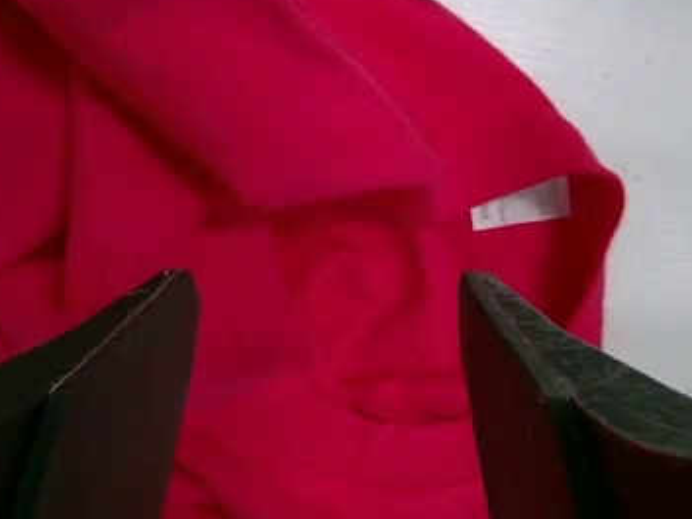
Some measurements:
depth from camera for point (493, 286)
a: 31 mm
b: 131 mm
c: 50 mm
d: 81 mm
=> b
depth from camera for point (210, 261)
a: 328 mm
b: 117 mm
c: 196 mm
d: 549 mm
=> c
depth from camera for point (330, 230)
a: 68 mm
b: 245 mm
c: 36 mm
d: 129 mm
=> b
depth from camera for point (44, 24)
a: 159 mm
b: 75 mm
=> a
depth from camera for point (689, 308)
a: 560 mm
b: 1018 mm
c: 308 mm
=> c
